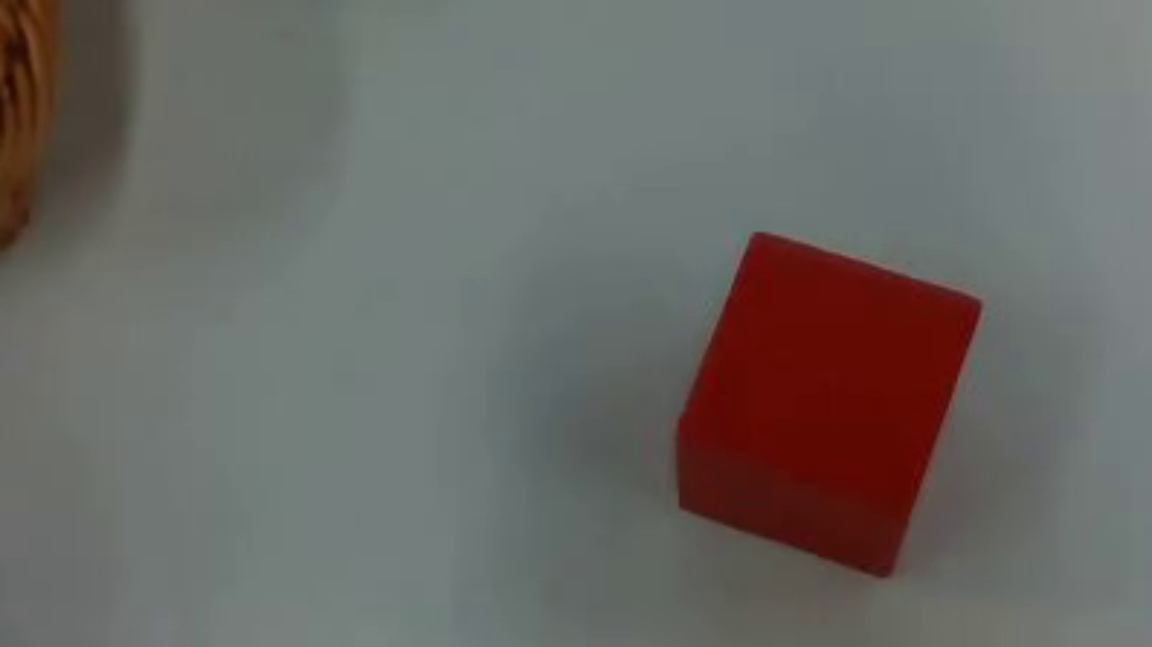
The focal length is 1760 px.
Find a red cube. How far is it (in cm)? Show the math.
Location: (822, 393)
Edge pixels: (771, 539), (866, 265)
Apparent size = sqrt((866 - 771)^2 + (539 - 265)^2) = 290 px
True size: about 6.2 cm
Distance from the camera = focal length * true size / apparent size = 1760 * 6.2 / 290 = 37.6 cm
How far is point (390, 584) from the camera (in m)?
0.39
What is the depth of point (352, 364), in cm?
40.4
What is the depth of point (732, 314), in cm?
35.0
